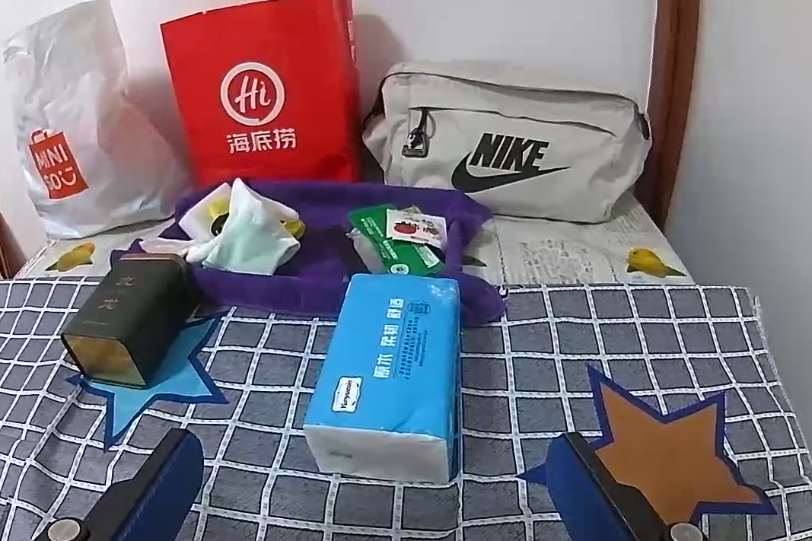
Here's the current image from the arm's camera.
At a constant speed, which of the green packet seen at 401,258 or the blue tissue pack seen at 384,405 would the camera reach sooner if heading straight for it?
The blue tissue pack.
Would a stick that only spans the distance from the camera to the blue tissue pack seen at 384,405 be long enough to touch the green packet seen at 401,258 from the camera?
No.
